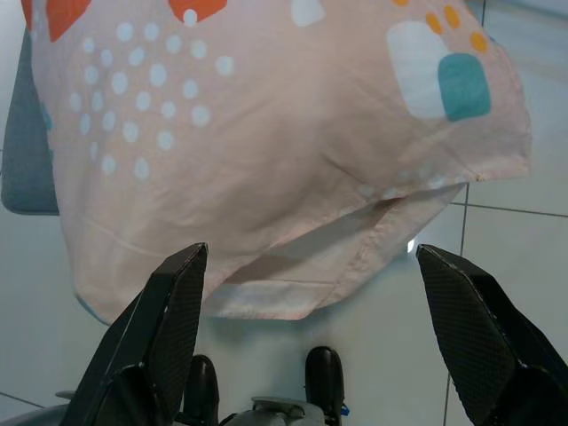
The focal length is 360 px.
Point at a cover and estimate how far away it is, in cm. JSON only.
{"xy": [306, 280], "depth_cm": 40.4}
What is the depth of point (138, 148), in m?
0.27
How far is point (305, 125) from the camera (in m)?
0.27
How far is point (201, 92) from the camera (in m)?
0.26
